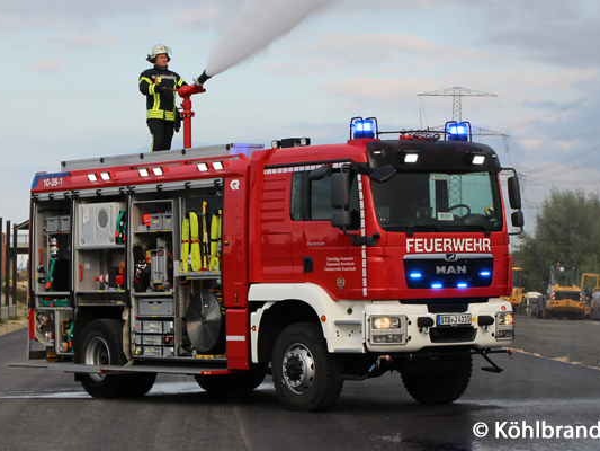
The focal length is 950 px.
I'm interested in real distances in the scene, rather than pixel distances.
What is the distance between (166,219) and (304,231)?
287 cm

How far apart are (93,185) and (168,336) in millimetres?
2883

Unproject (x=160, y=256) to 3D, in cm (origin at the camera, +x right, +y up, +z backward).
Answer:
(-204, -45, -1386)

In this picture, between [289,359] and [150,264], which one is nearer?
[289,359]

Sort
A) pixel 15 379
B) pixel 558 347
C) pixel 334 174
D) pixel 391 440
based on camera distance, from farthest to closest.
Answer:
pixel 558 347, pixel 15 379, pixel 334 174, pixel 391 440

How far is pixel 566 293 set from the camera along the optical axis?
2196 inches

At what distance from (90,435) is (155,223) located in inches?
179

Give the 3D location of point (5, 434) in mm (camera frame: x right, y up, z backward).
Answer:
(-3205, -2269, -10282)

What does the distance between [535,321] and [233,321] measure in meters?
39.5

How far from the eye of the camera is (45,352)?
15744 mm

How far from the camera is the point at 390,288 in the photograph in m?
11.1

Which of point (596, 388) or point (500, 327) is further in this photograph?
point (596, 388)

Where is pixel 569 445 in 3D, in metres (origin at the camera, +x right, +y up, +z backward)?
(2.57, -2.11, -9.13)

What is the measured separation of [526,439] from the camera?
31.1 feet

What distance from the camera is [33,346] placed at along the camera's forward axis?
15.8 m

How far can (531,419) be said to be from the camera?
10806mm

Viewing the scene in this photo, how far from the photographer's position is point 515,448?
8.95 meters

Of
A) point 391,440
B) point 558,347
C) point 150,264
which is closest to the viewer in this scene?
point 391,440

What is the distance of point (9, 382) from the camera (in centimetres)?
1770

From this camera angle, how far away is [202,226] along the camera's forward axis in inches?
526

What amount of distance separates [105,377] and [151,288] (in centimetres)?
182

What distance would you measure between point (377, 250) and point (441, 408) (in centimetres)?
248

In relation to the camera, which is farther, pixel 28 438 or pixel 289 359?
pixel 289 359
